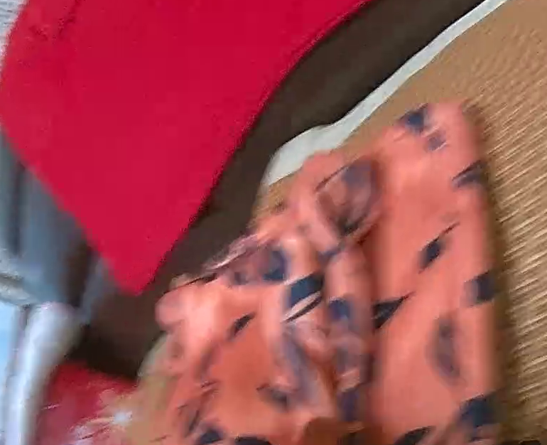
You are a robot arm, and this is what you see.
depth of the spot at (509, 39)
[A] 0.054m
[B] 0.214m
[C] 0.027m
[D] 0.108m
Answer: B
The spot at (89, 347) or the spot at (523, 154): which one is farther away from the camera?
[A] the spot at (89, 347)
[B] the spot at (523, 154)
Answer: A
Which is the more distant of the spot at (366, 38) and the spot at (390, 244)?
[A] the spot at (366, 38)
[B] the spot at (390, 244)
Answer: A
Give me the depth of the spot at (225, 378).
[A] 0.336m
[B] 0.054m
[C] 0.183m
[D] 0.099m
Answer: C
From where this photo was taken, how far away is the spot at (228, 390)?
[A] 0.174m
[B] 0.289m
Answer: A
